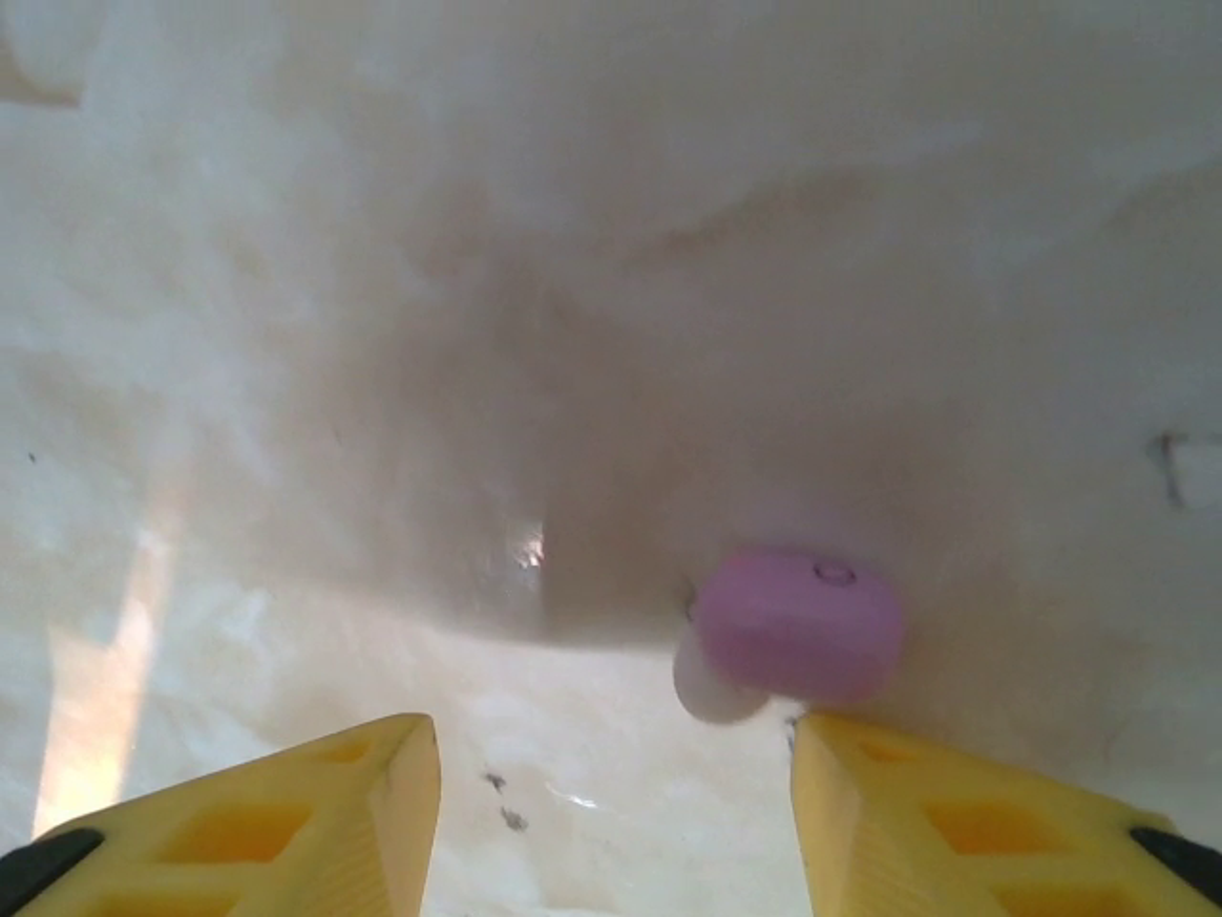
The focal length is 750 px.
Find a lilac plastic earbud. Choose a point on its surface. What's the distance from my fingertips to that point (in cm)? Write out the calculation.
Where the fingertips would meet: pixel (616, 750), depth ~ 9.3 cm
Lilac plastic earbud: pixel (799, 625), depth ~ 8.0 cm
Ahead = object depth - fingertip depth = 8.0 - 9.3 = -1.3 cm
Right of the fingertips ~ 1.9 cm
Down from the fingertips ~ -1.8 cm
Distance = sqrt(ahead**2 + right**2 + down**2) = sqrt((-1.3)**2 + 1.9**2 + (-1.8)**2) = 2.9 cm
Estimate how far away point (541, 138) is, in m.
0.077
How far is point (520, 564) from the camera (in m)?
0.100
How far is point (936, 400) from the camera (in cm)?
7.4
